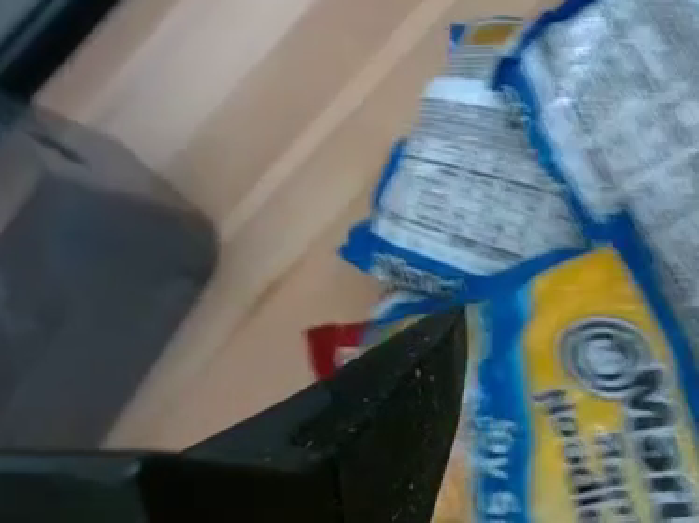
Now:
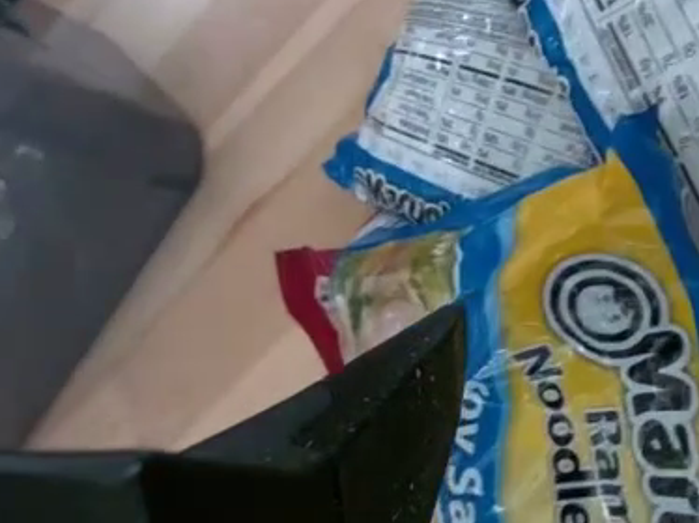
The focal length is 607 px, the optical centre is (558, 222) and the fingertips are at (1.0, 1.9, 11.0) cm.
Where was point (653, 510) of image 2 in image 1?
[652, 503]
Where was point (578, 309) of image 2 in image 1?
[585, 357]
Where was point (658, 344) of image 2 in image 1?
[649, 379]
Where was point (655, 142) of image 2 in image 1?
[634, 231]
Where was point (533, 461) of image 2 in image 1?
[555, 480]
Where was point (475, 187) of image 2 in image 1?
[484, 266]
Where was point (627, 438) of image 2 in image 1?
[629, 451]
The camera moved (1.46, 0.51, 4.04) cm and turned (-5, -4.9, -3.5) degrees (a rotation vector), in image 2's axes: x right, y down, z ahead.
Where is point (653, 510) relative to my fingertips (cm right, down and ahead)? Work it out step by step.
Same point in image 1: (652, 503)
Lens distortion: small
Corrected for the turn = (652, 503) rotated by (5, 4.9, 3.5) degrees = (686, 451)
Shift in y = 451 − 510 = -59 px
Pixels from centre = 451 − 222 = 229 px
Depth = (focal length × move down − pixels from centre × move ahead) ÷ shift = (607 × 0.51 − 229 × 4.04) ÷ (-59) = (309.57 − 925.16) ÷ (-59) = -615.59 ÷ (-59) = 10.4 cm
Right of the camera = (x − centre x) × depth ÷ focal length = (653 − 558) × 10.4 ÷ 607 = 1.6 cm
Down from the camera = (y − centre y) × depth ÷ focal length = (510 − 222) × 10.4 ÷ 607 = 4.9 cm
From the fingertips = (right, down, depth) − fingertips = (1.6, 4.9, 10.4) − (1.0, 1.9, 11.0) = (0.6, 3.0, -0.6) cm
Between the fingers? no
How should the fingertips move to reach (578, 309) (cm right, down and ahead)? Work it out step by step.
Same point in image 1: (585, 357)
Lens distortion: small
Corrected for the turn = (585, 357) rotated by (5, 4.9, 3.5) degrees = (630, 306)
Shift in x = 630 − 578 = 52 px
Pixels from centre = 630 − 558 = 72 px
Depth = (focal length × move right − pixels from centre × move ahead) ÷ shift = (607 × 1.46 − 72 × 4.04) ÷ 52 = (886.22 − 290.88) ÷ 52 = 595.34 ÷ 52 = 11.4 cm
Right of the camera = (x − centre x) × depth ÷ focal length = (578 − 558) × 11.4 ÷ 607 = 0.4 cm
Down from the camera = (y − centre y) × depth ÷ focal length = (309 − 222) × 11.4 ÷ 607 = 1.6 cm
From the fingertips = (right, down, depth) − fingertips = (0.4, 1.6, 11.4) − (1.0, 1.9, 11.0) = (-0.6, -0.3, 0.4) cm
Between the fingers? maybe
